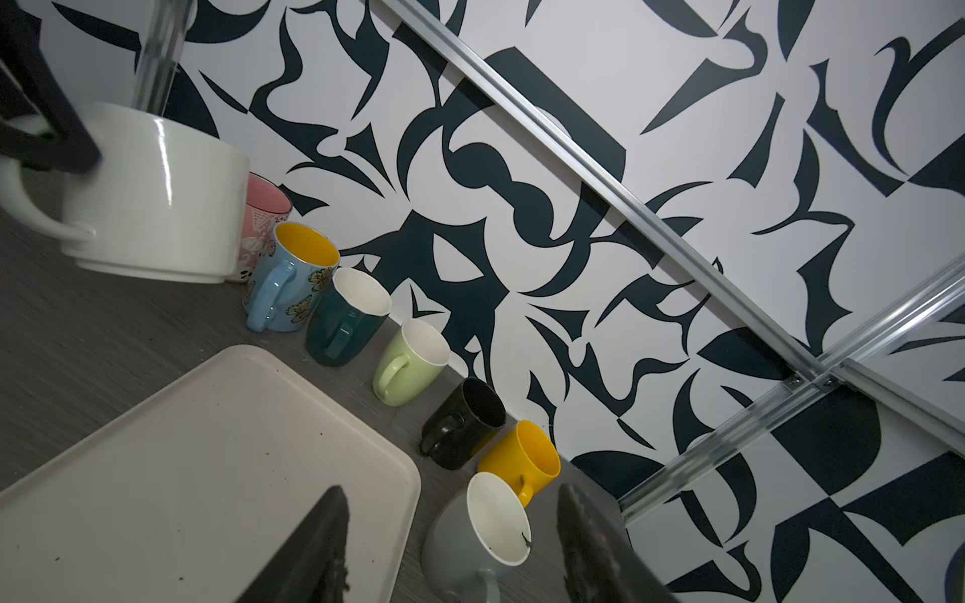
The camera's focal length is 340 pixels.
- does the teal mug at (353, 308) fall within 20 in of gripper tips
- Yes.
- Please report the left/right offset of the yellow mug at (520, 459) from the gripper. No need to be exact.
- 3 in right.
- How distant is the handle at (263, 302) from the gripper fingertips? No need to be exact.
- Around 14 in.
